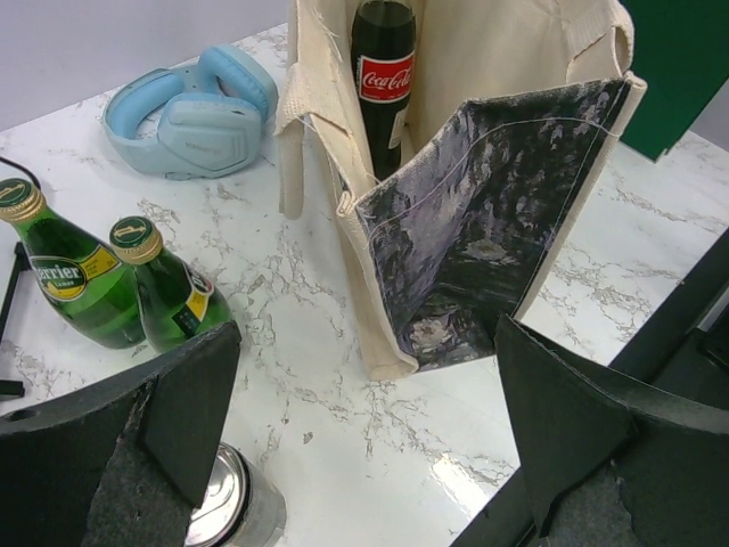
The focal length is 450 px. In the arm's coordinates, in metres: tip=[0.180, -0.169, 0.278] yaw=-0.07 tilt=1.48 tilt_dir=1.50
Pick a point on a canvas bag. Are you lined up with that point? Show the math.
Canvas bag: at (525, 99)
Going straight down, the gripper lands at: (355, 480)
Gap right in the picture ≈ 0.071 m
Gap up in the picture ≈ 0.107 m
Picture right, in the arm's axes = (cos(yaw), sin(yaw)) = (cos(-0.07), sin(-0.07)) = (0.998, -0.070)
Picture up, in the arm's axes = (-sin(yaw), cos(yaw)) = (0.070, 0.998)
Move = gap right * picture right + gap up * picture up = 0.071 * (0.998, -0.070) + 0.107 * (0.070, 0.998) = (0.078, 0.102) m
Target = tip + move = (0.180, -0.169) + (0.078, 0.102) = (0.258, -0.067) m
Distance to move = sqrt(0.078^2 + 0.102^2) = 0.128 m
Lined up (within 0.02 m)? 0.128 >= 0.02, so no
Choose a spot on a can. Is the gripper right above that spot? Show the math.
Can: at (242, 513)
Going straight down, the gripper lands at: (355, 480)
Gap right in the picture ≈ -0.060 m
Gap up in the picture ≈ -0.041 m
Picture right, in the arm's axes = (cos(yaw), sin(yaw)) = (cos(-0.07), sin(-0.07)) = (0.998, -0.070)
Picture up, in the arm's axes = (-sin(yaw), cos(yaw)) = (0.070, 0.998)
Move = gap right * picture right + gap up * picture up = -0.060 * (0.998, -0.070) + (-0.041) * (0.070, 0.998) = (-0.063, -0.037) m
Target = tip + move = (0.180, -0.169) + (-0.063, -0.037) = (0.117, -0.206) m
Distance to move = sqrt((-0.063)^2 + (-0.037)^2) = 0.073 m
Lined up (within 0.02 m)? 0.073 >= 0.02, so no
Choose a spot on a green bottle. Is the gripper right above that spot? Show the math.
Green bottle: at (84, 282)
Going straight down, the gripper lands at: (355, 480)
Gap right in the picture ≈ -0.209 m
Gap up in the picture ≈ 0.117 m
Picture right, in the arm's axes = (cos(yaw), sin(yaw)) = (cos(-0.07), sin(-0.07)) = (0.998, -0.070)
Picture up, in the arm's axes = (-sin(yaw), cos(yaw)) = (0.070, 0.998)
Move = gap right * picture right + gap up * picture up = -0.209 * (0.998, -0.070) + 0.117 * (0.070, 0.998) = (-0.200, 0.131) m
Target = tip + move = (0.180, -0.169) + (-0.200, 0.131) = (-0.020, -0.038) m
Distance to move = sqrt((-0.200)^2 + 0.131^2) = 0.239 m
Lined up (within 0.02 m)? 0.239 >= 0.02, so no
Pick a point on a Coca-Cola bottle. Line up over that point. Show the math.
Coca-Cola bottle: at (383, 29)
Going straight down, the gripper lands at: (355, 480)
Gap right in the picture ≈ 0.016 m
Gap up in the picture ≈ 0.330 m
Picture right, in the arm's axes = (cos(yaw), sin(yaw)) = (cos(-0.07), sin(-0.07)) = (0.998, -0.070)
Picture up, in the arm's axes = (-sin(yaw), cos(yaw)) = (0.070, 0.998)
Move = gap right * picture right + gap up * picture up = 0.016 * (0.998, -0.070) + 0.330 * (0.070, 0.998) = (0.039, 0.328) m
Target = tip + move = (0.180, -0.169) + (0.039, 0.328) = (0.219, 0.159) m
Distance to move = sqrt(0.039^2 + 0.328^2) = 0.330 m
Lined up before the move (within 0.02 m)? 0.330 >= 0.02, so no
